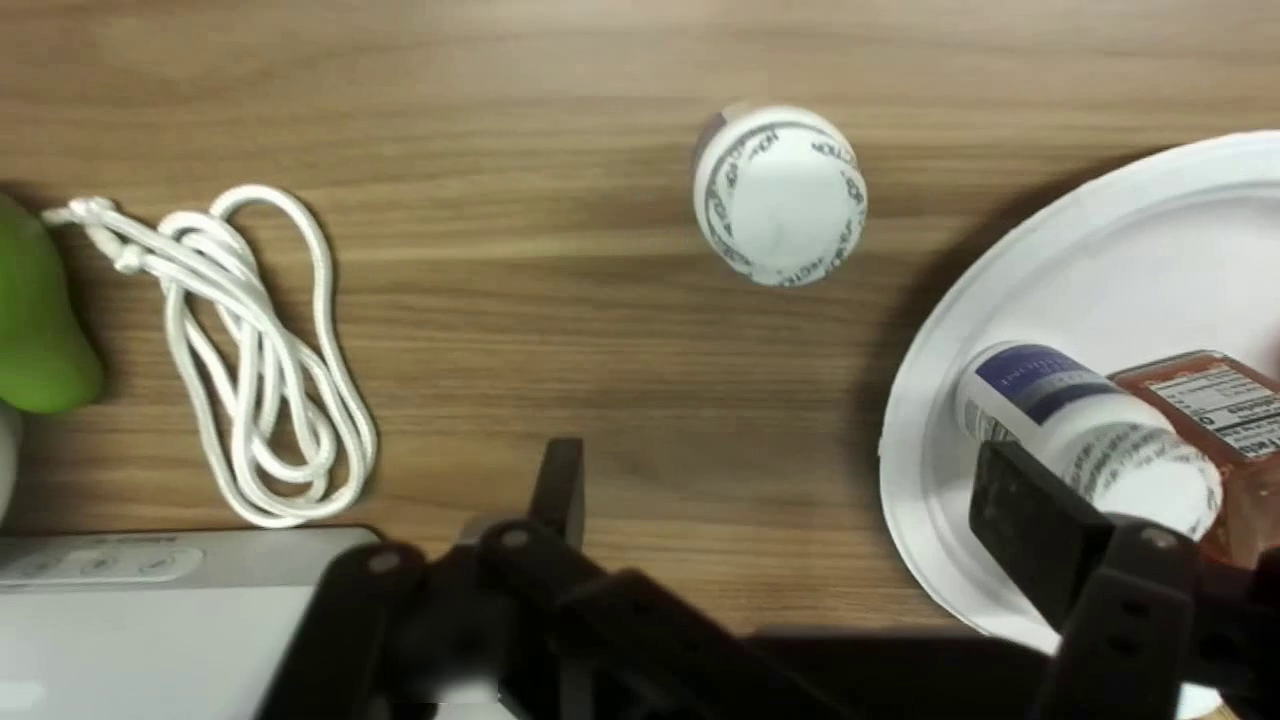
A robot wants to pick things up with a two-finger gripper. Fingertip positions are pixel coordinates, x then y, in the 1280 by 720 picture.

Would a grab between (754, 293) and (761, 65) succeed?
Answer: Yes

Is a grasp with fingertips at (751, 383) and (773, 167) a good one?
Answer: No

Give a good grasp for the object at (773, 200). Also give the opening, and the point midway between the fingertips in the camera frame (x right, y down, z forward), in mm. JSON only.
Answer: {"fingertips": [[681, 247], [864, 120]], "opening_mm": 61, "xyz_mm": [36, -51, 210]}

